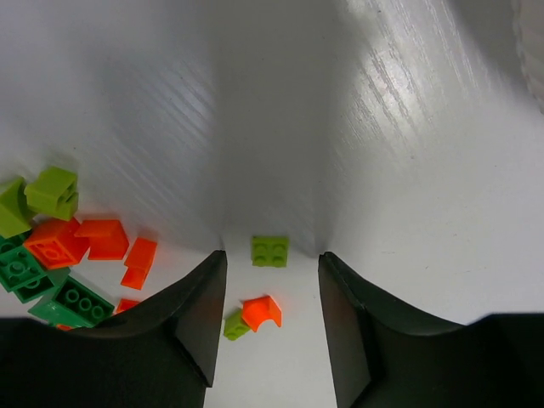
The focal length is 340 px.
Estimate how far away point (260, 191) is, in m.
0.130
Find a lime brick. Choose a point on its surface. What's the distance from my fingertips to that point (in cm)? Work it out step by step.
Where the fingertips would meet: pixel (271, 256), depth ≈ 14.9 cm
Lime brick: pixel (52, 195), depth ≈ 11.8 cm
Ahead = object depth - fingertip depth = 11.8 - 14.9 = -3.1 cm
Right of the fingertips ≈ -7.7 cm
Down from the fingertips ≈ -2.6 cm
Total distance = sqrt(ahead^2 + right^2 + down^2) = sqrt((-3.1)^2 + (-7.7)^2 + (-2.6)^2) = 8.7 cm
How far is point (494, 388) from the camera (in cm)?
3.4
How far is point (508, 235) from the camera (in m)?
0.142
